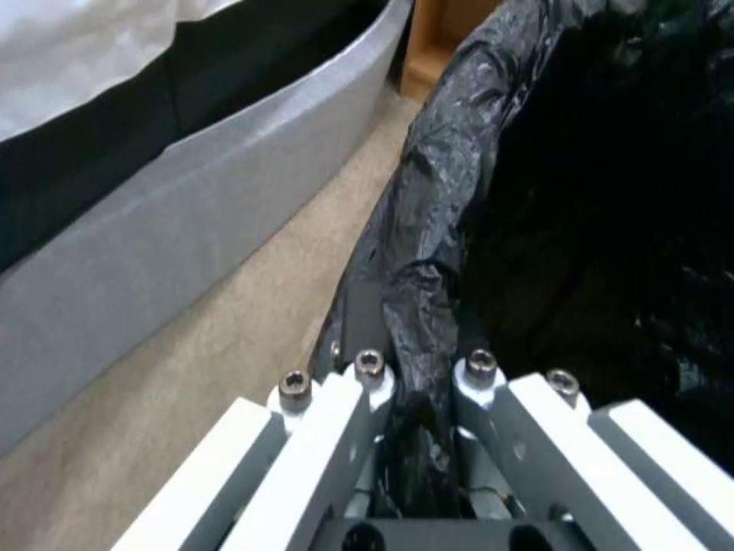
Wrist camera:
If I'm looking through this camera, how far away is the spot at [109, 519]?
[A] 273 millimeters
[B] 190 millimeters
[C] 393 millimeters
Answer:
C
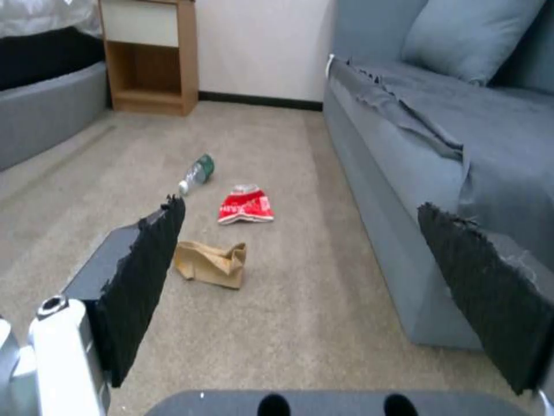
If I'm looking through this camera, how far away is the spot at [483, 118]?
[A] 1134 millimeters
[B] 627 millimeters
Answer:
B
